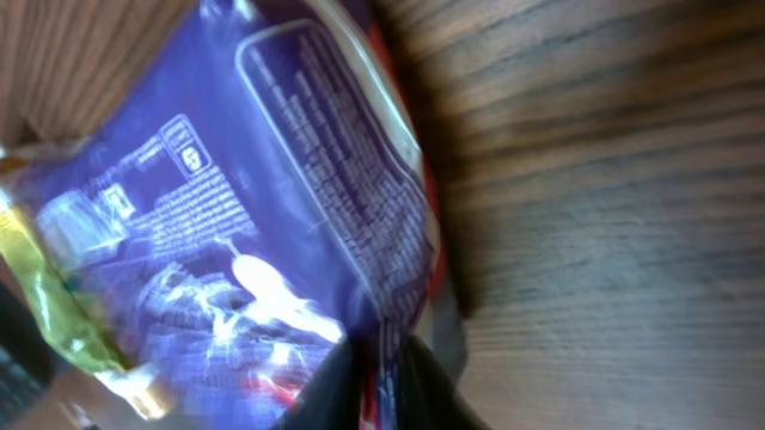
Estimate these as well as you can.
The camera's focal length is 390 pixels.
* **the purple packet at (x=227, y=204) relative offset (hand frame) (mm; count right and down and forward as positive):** [-35, -36, 10]
